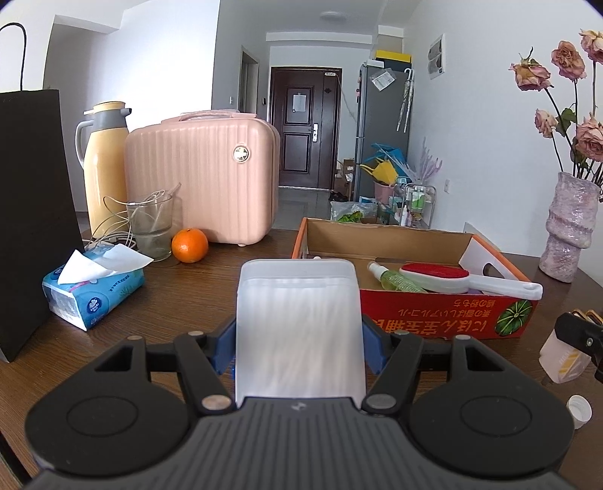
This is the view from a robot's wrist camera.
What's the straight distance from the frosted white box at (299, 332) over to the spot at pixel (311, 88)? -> ~4828mm
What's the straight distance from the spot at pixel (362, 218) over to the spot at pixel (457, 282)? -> ~2320mm
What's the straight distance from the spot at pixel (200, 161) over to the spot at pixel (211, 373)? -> ~447mm
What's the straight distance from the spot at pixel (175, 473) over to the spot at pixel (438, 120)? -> ~2342mm
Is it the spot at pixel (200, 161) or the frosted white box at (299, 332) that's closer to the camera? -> the frosted white box at (299, 332)
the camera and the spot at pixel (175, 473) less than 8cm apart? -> yes
